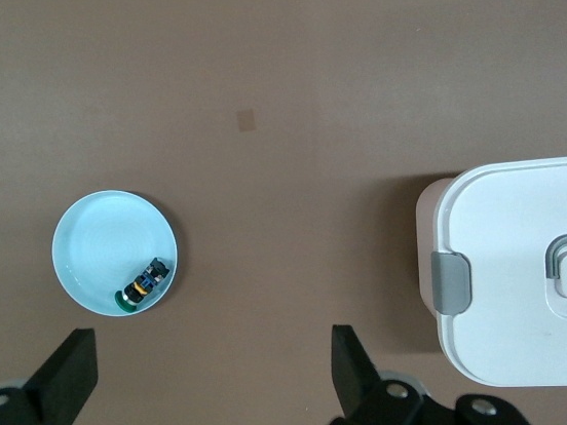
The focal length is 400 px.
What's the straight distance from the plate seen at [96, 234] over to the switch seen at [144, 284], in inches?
4.3 in
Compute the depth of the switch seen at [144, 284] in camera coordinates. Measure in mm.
551 mm
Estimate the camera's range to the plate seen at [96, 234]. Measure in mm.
587 mm
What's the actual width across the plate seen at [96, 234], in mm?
183 mm
